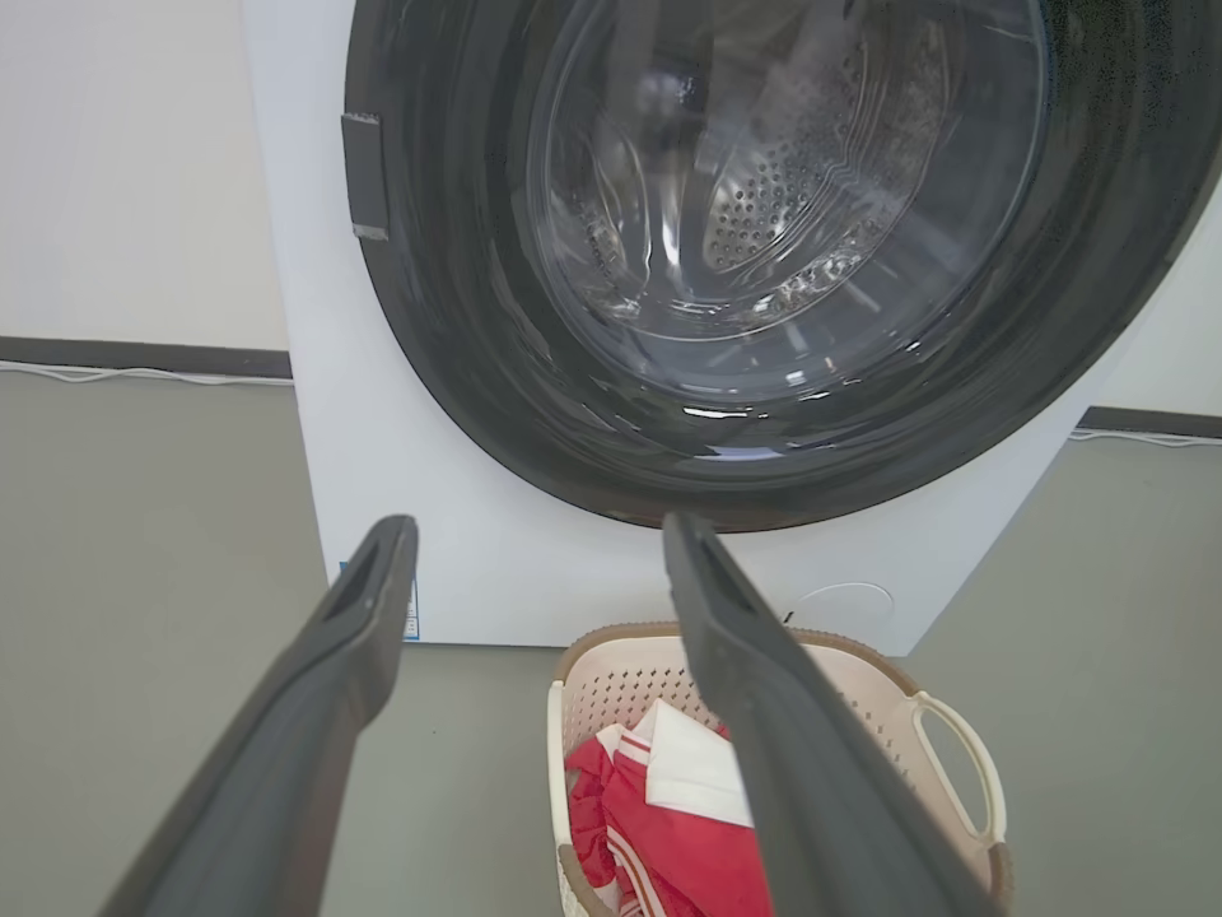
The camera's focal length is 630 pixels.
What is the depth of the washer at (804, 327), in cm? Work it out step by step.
True size: about 52.7 cm
Endpoints: (289, 327), (1133, 327)
Size in the image = 1133 - 289 = 844 px
Depth = focal length * true size / size in the image = 630 * 52.7 / 844 = 39.3 cm
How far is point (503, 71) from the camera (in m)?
0.328
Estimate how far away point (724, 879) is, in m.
0.382
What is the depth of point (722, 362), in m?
0.455
